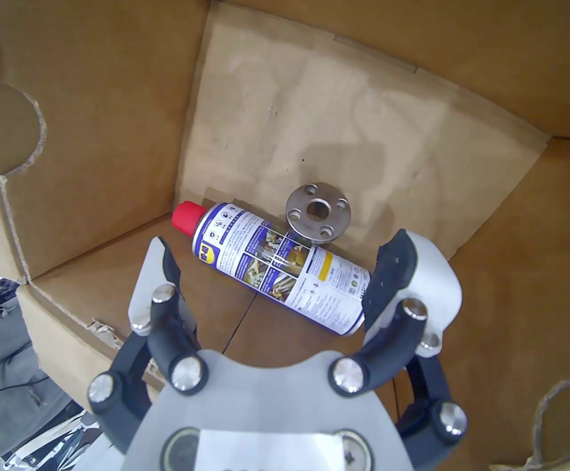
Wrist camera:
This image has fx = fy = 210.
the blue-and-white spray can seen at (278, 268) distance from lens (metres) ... 0.175
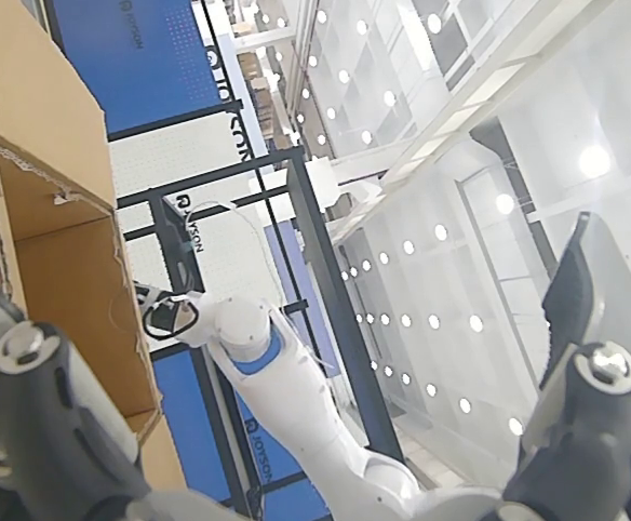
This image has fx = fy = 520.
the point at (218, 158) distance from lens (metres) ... 3.375
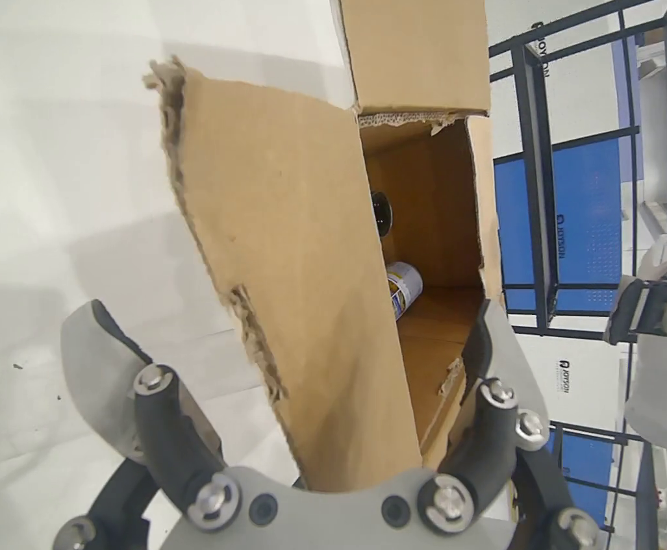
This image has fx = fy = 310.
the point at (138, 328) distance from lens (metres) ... 0.216
